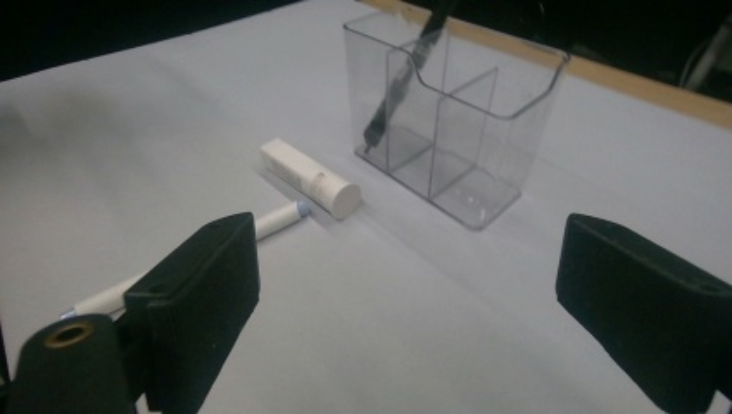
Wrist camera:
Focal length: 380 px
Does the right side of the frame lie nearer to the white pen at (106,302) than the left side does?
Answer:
no
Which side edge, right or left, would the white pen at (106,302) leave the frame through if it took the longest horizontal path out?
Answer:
right
